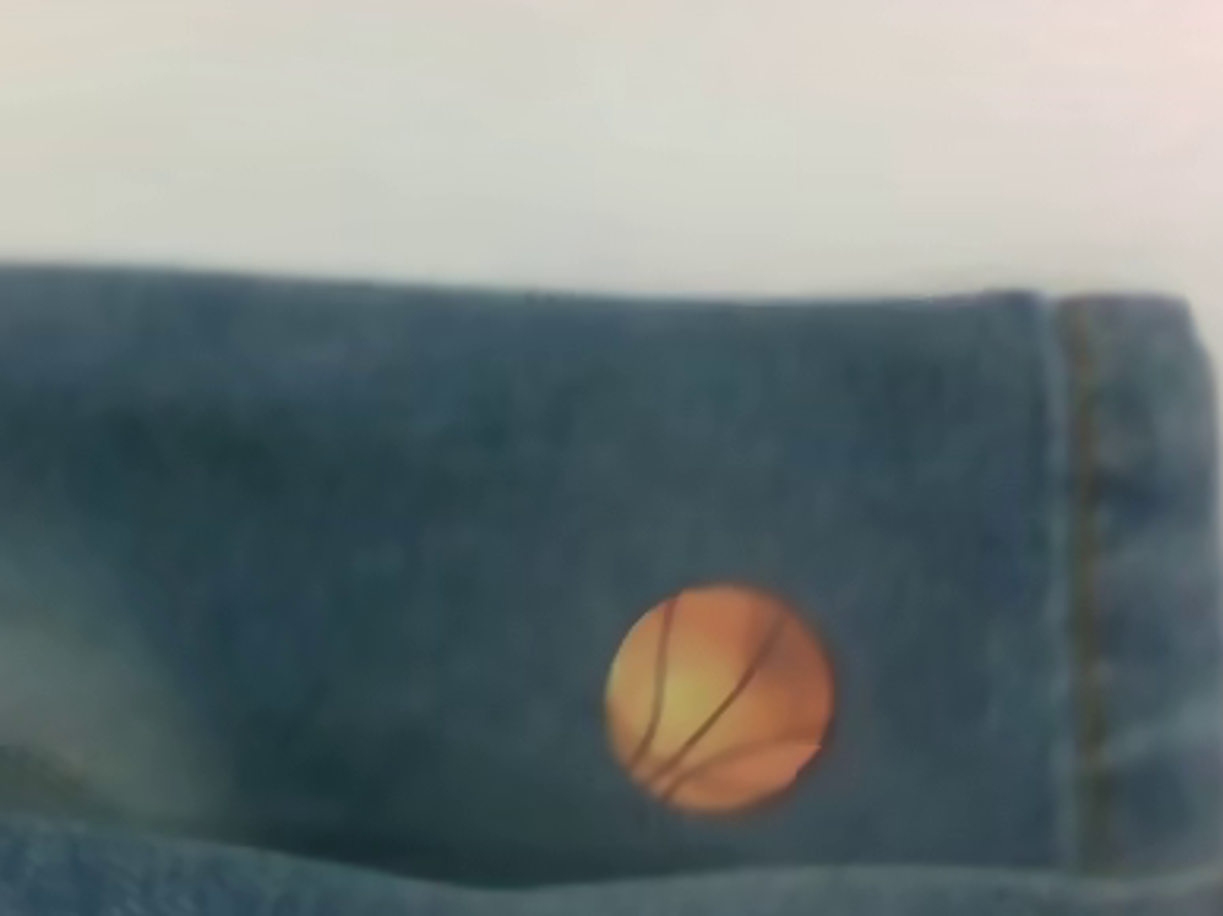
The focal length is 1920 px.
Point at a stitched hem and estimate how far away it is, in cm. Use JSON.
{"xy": [1126, 570], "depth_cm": 24.5}
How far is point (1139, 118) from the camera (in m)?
0.26
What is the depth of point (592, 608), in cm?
26.2
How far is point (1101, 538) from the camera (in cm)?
24.7
